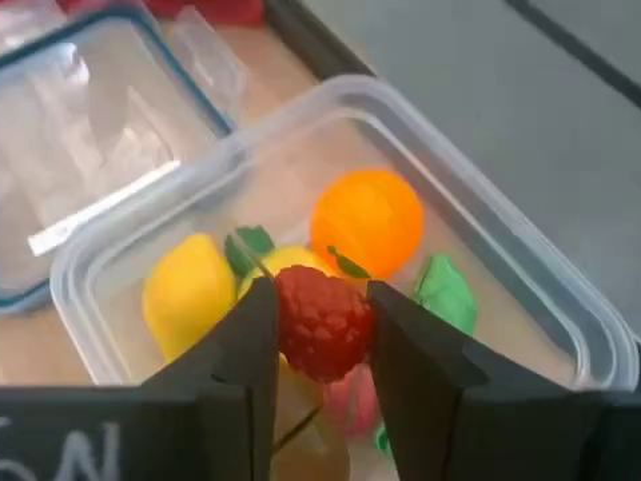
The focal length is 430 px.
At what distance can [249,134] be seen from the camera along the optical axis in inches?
7.49

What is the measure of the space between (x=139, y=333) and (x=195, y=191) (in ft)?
0.280

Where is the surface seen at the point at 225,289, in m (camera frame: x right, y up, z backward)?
(-0.043, -0.022, -0.193)

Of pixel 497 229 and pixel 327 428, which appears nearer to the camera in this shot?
pixel 327 428

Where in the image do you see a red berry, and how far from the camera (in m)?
[319,321], 0.094 m

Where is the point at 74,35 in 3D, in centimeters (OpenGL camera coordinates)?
(-16.9, 14.1, -28.0)

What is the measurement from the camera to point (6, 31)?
0.276m

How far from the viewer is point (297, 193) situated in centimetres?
25.7

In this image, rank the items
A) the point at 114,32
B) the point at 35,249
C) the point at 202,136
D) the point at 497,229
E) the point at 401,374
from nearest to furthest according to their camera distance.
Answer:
the point at 401,374 < the point at 497,229 < the point at 35,249 < the point at 202,136 < the point at 114,32

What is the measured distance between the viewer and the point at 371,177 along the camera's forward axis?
0.210m

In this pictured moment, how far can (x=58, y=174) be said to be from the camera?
241mm

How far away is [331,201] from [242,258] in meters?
0.051

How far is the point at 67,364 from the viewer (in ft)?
0.683

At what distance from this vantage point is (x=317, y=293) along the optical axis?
97 millimetres

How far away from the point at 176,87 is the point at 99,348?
0.609 ft

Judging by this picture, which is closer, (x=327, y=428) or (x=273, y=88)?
(x=327, y=428)

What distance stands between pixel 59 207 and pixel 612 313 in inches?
10.59

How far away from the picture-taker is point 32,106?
0.846 feet
